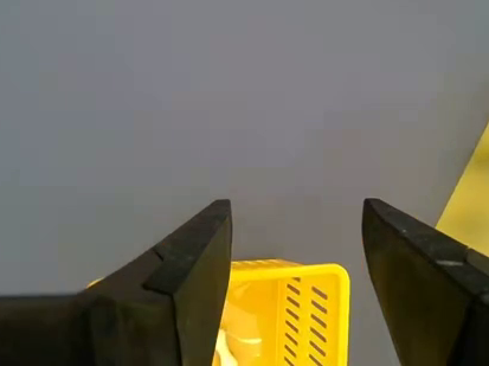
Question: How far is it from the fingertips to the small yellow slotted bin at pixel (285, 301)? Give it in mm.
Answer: 129

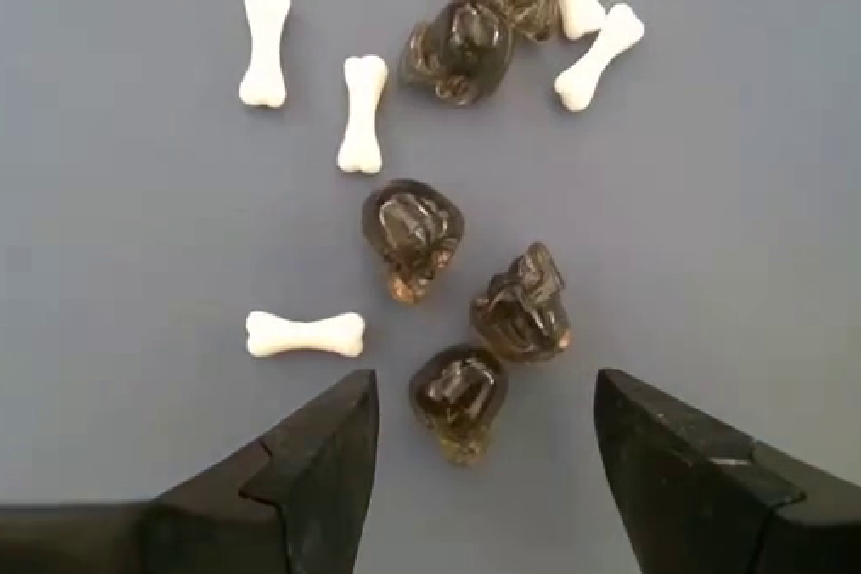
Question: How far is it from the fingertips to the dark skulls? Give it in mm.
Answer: 6

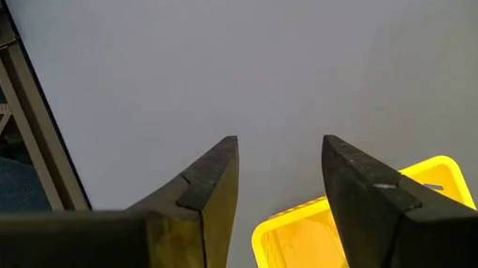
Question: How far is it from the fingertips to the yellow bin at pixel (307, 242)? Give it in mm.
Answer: 119

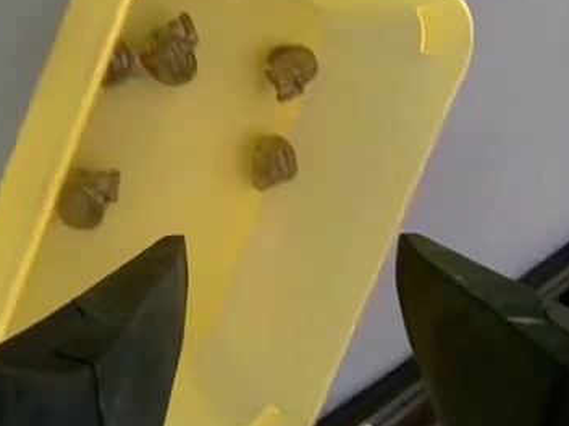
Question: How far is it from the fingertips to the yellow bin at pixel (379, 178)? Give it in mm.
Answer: 100

